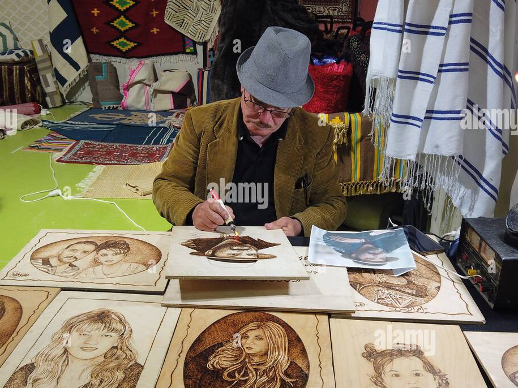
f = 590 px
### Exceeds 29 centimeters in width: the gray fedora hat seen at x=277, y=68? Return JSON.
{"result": false}

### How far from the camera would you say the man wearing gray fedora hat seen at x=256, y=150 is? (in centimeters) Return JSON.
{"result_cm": 181}

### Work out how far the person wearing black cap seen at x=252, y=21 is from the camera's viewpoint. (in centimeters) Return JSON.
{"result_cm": 262}

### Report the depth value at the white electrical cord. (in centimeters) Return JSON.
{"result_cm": 303}

